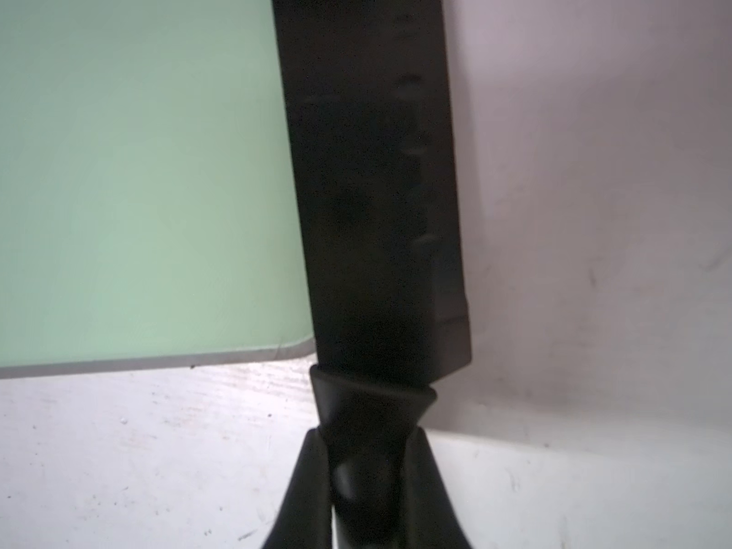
In camera coordinates, the surface at [593, 342] has a depth of 9.3 cm.
As for the surface at [262, 341] and the surface at [564, 84], the farther away is the surface at [262, 341].
Comparing the surface at [555, 114] with the surface at [438, 457], the object at greater depth is the surface at [438, 457].
